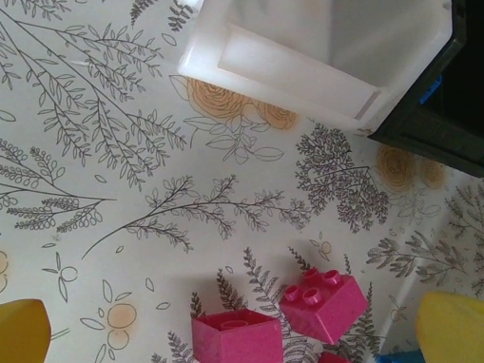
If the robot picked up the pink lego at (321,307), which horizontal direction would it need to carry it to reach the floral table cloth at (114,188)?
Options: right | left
left
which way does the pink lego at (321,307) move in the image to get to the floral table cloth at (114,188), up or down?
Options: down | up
up
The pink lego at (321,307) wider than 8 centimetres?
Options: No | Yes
No
